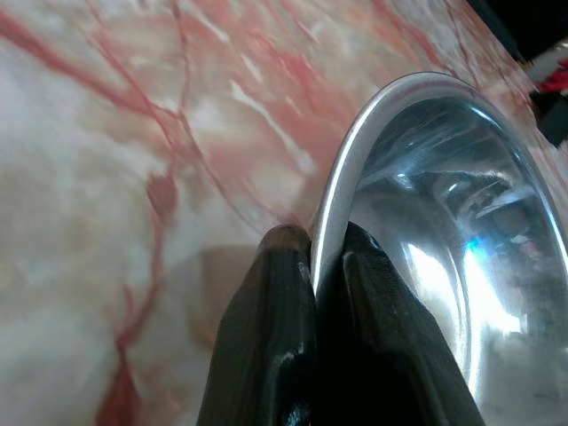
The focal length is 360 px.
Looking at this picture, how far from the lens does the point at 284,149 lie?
216 mm

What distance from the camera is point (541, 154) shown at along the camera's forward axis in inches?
21.96

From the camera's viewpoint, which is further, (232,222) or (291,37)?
(291,37)

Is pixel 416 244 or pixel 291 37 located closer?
pixel 416 244

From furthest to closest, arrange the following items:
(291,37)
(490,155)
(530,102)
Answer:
(530,102), (291,37), (490,155)

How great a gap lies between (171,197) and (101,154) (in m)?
0.033

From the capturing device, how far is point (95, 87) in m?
0.161

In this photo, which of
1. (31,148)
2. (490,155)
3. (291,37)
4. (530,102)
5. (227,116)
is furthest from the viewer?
(530,102)

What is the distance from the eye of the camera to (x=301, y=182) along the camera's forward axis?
212 mm

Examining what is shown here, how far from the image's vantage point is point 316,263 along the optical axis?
0.242ft

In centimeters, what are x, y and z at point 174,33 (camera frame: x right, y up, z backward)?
(-6.4, 10.4, -20.3)

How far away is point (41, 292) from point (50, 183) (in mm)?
41

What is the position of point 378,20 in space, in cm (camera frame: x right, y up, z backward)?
(10.1, 21.5, -39.1)

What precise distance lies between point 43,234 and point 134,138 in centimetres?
5.8

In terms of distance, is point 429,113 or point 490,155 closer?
point 429,113

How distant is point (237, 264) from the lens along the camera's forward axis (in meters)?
0.164

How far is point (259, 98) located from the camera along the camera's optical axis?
8.75 inches

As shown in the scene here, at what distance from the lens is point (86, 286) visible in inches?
4.96

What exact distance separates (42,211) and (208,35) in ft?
0.484

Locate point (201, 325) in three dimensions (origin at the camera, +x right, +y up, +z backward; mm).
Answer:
(-34, -44, -144)

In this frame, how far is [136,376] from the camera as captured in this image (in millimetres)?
123

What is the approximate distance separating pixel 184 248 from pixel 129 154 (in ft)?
0.158

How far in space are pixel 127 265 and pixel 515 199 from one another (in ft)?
0.573
